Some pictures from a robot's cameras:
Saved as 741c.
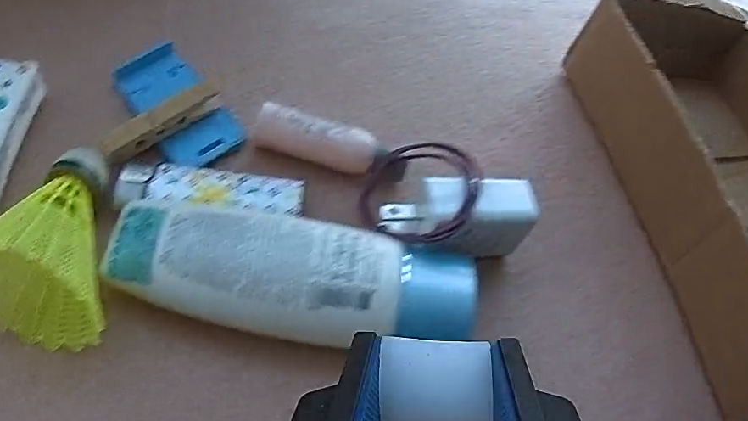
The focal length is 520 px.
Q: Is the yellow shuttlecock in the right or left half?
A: left
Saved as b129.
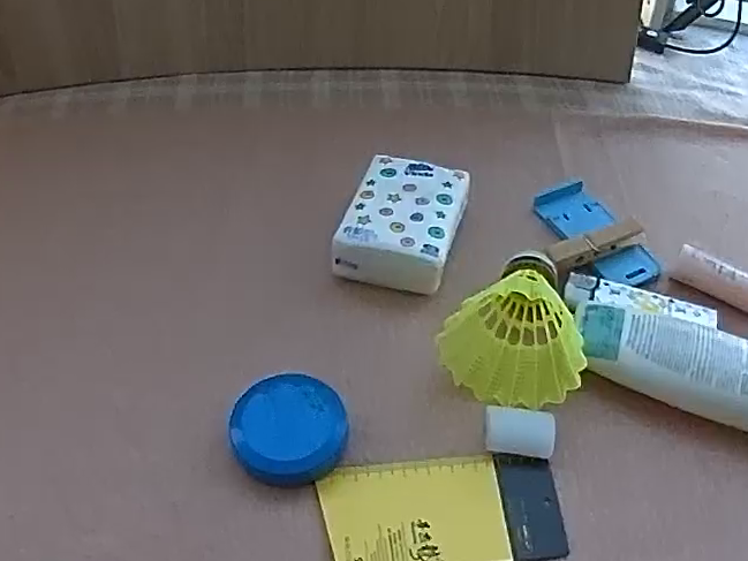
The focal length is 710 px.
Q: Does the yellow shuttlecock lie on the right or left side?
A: right
